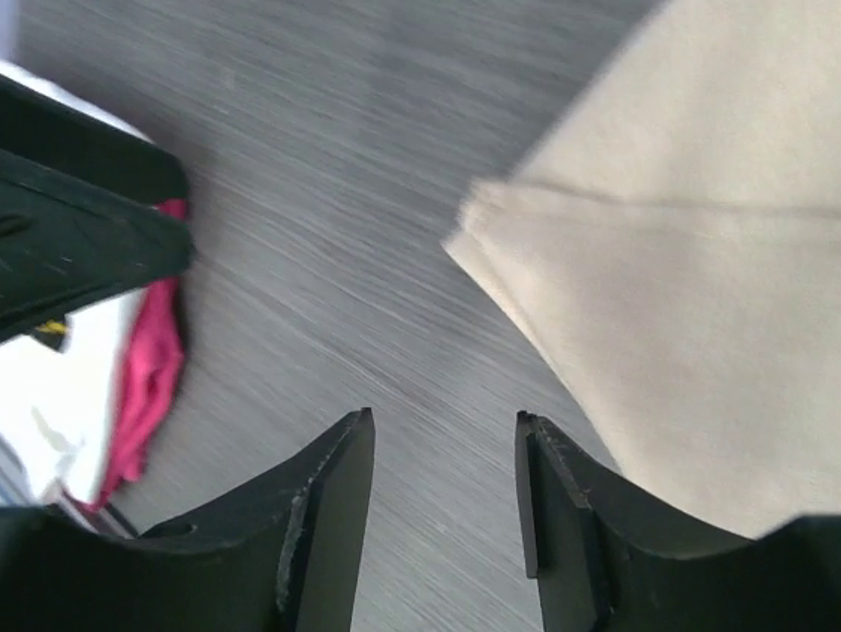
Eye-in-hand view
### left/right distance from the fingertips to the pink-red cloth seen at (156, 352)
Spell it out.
One hundred eighty-two millimetres left

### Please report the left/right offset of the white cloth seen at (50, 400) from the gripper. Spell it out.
Two hundred seventy millimetres left

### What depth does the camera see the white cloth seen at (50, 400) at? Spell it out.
Three hundred eighty-nine millimetres

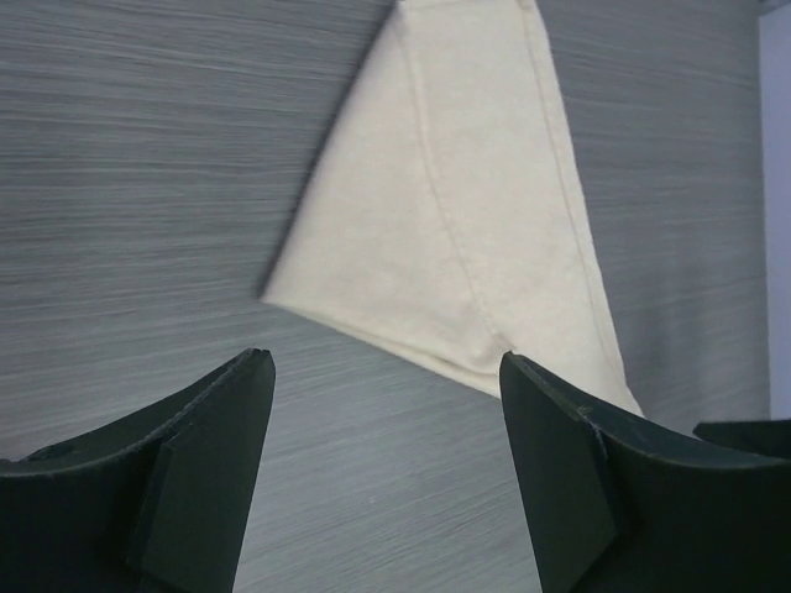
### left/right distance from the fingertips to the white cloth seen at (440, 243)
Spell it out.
Forty millimetres right

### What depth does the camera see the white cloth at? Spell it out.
Three hundred ninety-one millimetres

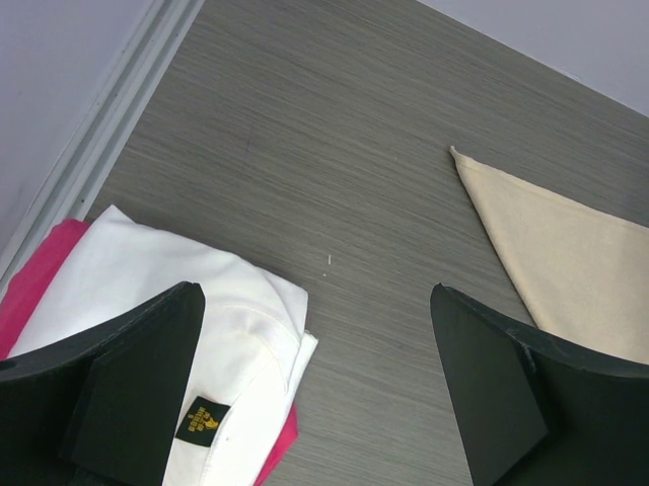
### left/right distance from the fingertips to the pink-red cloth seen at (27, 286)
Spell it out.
Two hundred forty-eight millimetres left

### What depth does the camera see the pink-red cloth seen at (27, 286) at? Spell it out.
Three hundred thirty-three millimetres

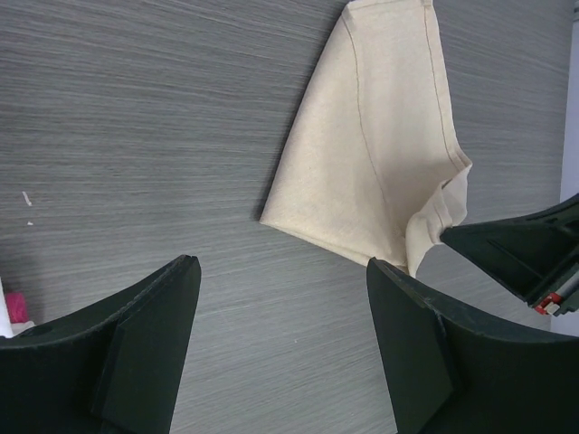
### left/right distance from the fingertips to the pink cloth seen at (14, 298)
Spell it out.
One hundred seventy-seven millimetres left

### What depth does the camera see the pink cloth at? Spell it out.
Two hundred thirty millimetres

